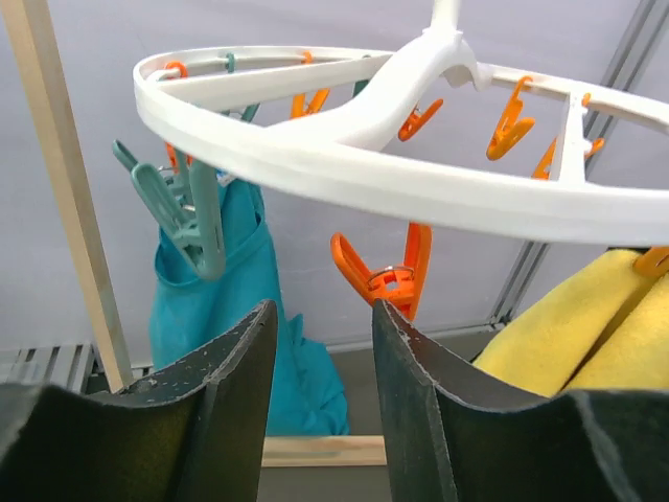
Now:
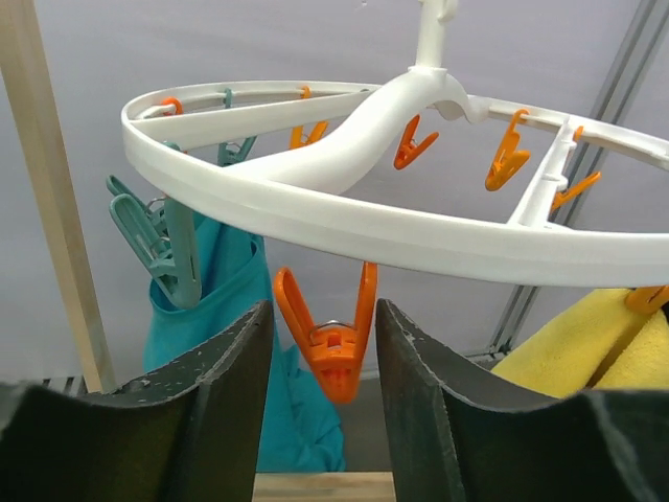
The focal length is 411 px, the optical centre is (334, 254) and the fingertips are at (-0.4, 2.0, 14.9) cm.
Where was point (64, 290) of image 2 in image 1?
[77, 256]
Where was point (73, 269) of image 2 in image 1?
[86, 235]
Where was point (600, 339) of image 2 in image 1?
[607, 303]
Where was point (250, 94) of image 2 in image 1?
[251, 60]
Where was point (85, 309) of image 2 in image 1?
[96, 275]
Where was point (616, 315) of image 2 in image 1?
[624, 279]
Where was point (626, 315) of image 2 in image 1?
[634, 279]
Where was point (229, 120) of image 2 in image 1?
[244, 84]
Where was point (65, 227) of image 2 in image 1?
[77, 192]
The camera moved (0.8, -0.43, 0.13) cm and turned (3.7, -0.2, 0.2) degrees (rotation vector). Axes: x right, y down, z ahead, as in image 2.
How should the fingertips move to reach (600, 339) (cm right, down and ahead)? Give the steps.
Same point in image 1: (607, 303)
Lens distortion: small
Without the rotation = (607, 303) rotated by (-3.7, 0.2, -0.2) degrees = (612, 329)
Parallax in x = 612 - 600 = 12 px
Pixels from centre = 612 - 334 = 278 px
Depth = (focal length * move right - pixels from centre * move ahead) / parallax = (411 * 0.8 - 278 * 0.13) / 12 = (328.8 - 36.14) / 12 = 292.66 / 12 = 24.4 cm
Right of the camera ~ 16.0 cm
Down from the camera ~ 5.1 cm
From the fingertips = (right, down, depth) - fingertips = (16.0, 5.1, 24.4) - (-0.4, 2.0, 14.9) = (16.4, 3.1, 9.5) cm
Would the fingertips close on that exact spot? no
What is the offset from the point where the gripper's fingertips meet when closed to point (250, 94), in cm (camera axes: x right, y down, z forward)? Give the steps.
Same point in image 1: (251, 60)
Lens distortion: small
Without the rotation = (251, 60) rotated by (-3.7, 0.2, -0.2) degrees = (254, 92)
Parallax in x = 254 - 250 = 4 px, too small to triangulate
Depth ~ 30.3 cm
Right of the camera = (x - centre x) * depth / focal length = (250 - 334) * 30.3 / 411 = -6.2 cm
Down from the camera = (y - centre y) * depth / focal length = (94 - 254) * 30.3 / 411 = -11.8 cm
From the fingertips = (right, down, depth) - fingertips = (-6.2, -11.8, 30.3) - (-0.4, 2.0, 14.9) = (-5.8, -13.8, 15.4) cm
Would the fingertips close on that exact spot? no
